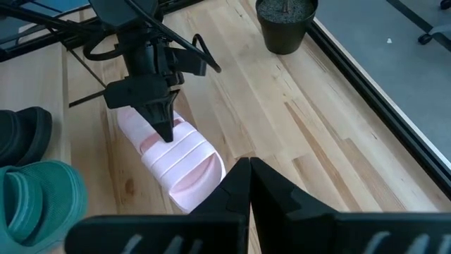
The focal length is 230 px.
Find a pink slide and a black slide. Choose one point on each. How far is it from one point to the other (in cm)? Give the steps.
Pink slide: at (184, 162), depth ≈ 33.9 cm
Black slide: at (25, 124), depth ≈ 27.2 cm
Gap across the image ≈ 18.6 cm
Depth gap = 33.9 − 27.2 = 6.7 cm
Straight-line distance = √(gap across the image² + depth gap²) = √(18.6² + 6.7²) = 19.8 cm
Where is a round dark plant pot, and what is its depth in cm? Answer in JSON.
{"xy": [284, 34], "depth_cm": 46.8}
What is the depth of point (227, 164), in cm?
42.5
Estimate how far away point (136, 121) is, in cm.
39.0
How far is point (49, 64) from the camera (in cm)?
38.8
